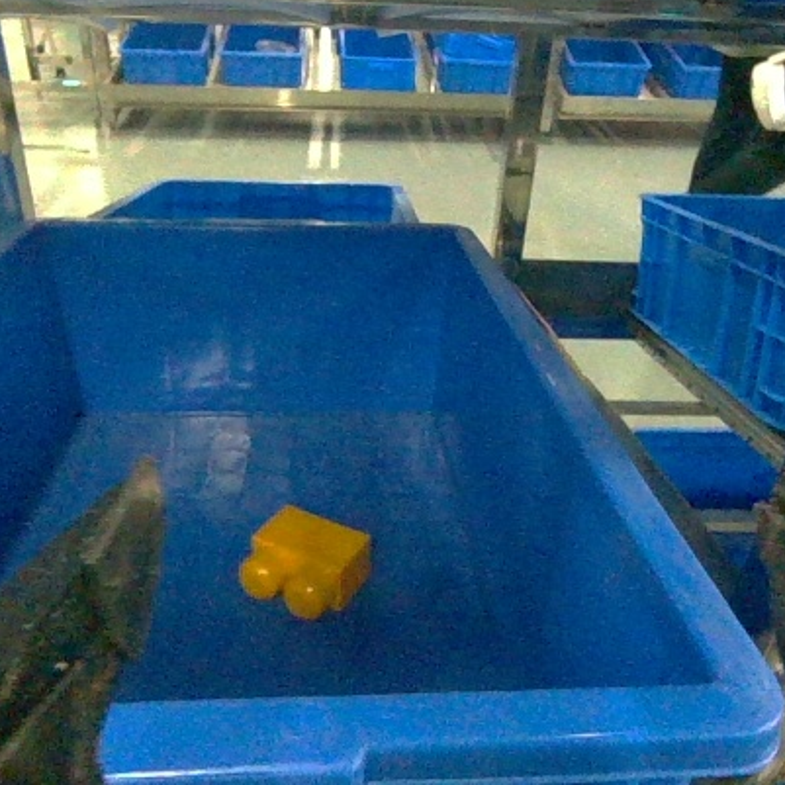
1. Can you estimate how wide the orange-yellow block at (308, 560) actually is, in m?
About 0.071m.
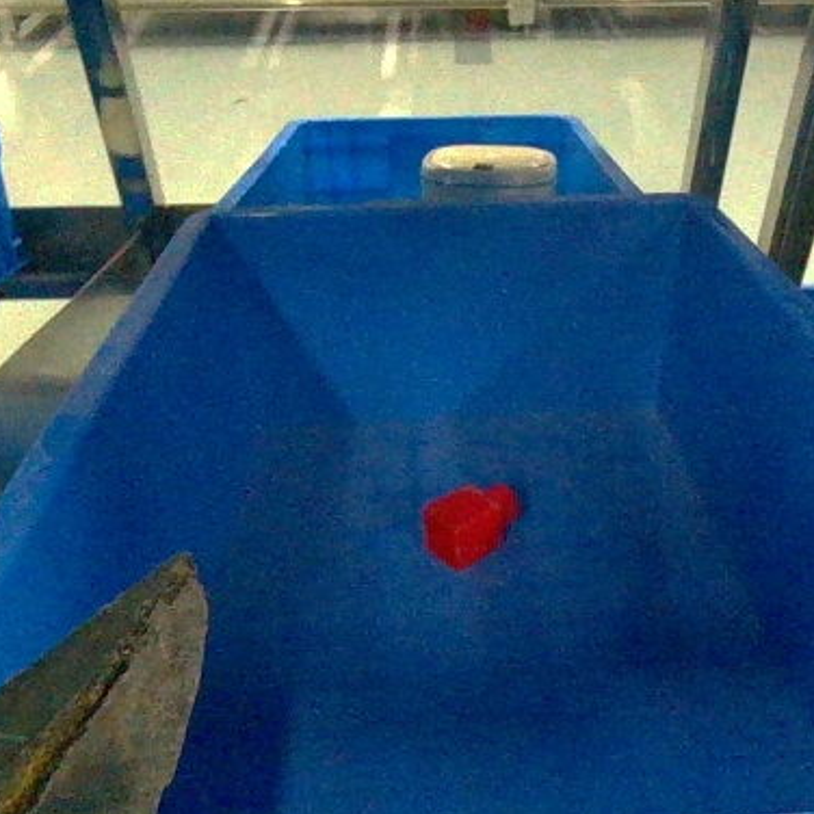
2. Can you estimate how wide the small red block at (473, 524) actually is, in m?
About 0.044m.
